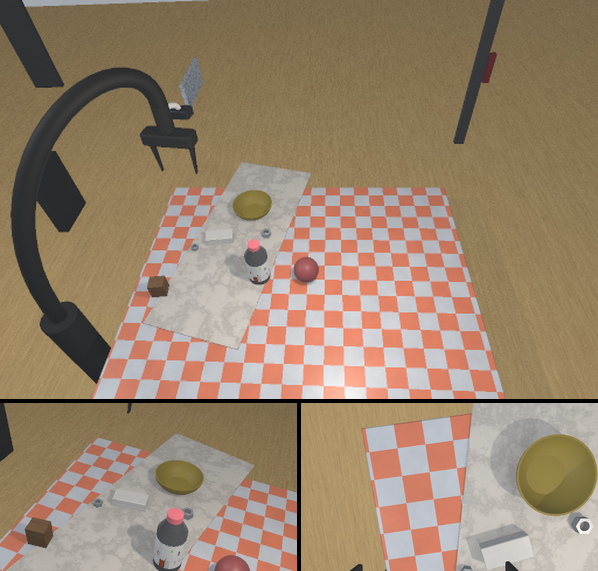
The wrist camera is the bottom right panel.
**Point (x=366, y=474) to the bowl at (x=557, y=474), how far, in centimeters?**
My estimate is 105.3 centimeters.

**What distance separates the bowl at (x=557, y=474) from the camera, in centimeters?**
Somewhere near 32.3 centimeters.

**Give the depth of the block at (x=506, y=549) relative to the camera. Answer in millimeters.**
Its depth is about 314 millimeters.

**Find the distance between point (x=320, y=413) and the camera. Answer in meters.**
Its depth is about 1.106 meters.

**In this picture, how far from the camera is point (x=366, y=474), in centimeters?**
Point (x=366, y=474) sits about 114.5 centimeters away.

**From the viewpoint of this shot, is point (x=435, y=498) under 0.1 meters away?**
No

